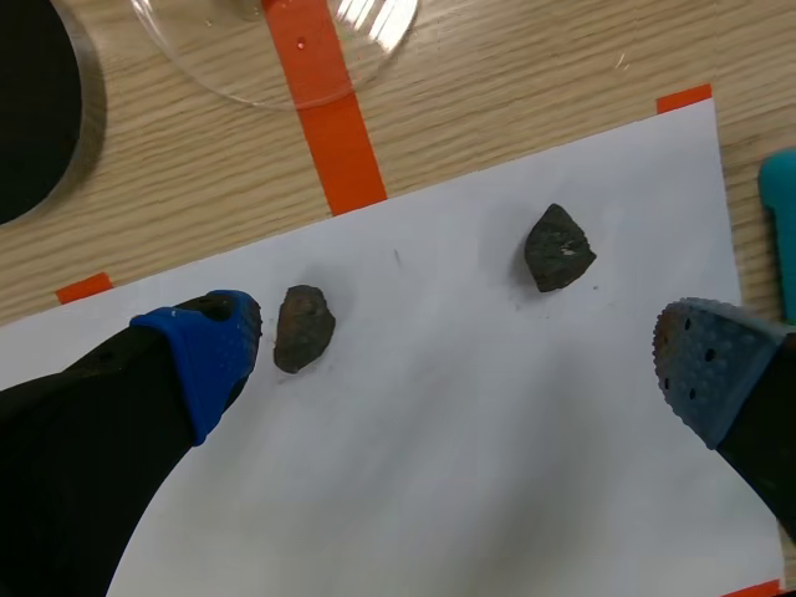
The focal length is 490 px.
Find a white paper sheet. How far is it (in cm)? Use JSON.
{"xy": [481, 440], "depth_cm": 18.9}
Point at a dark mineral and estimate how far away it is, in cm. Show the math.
Pixel: (560, 255)
Endpoints: (526, 262), (582, 232)
Span in the image = √((582 − 526)² + (262 − 232)²) = 64 px
Physical span ≈ 2.0 cm
Distance from the camera = focal length × physical span / span in the image = 490 × 2.0 / 64 = 15.3 cm
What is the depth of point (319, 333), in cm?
16.1
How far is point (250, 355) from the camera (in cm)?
11.0
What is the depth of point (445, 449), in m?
0.189
